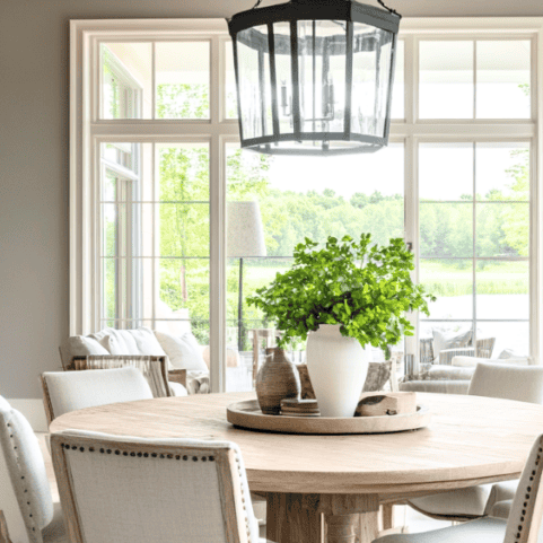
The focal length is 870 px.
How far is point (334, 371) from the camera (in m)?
2.65
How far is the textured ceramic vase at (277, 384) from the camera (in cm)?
279.5
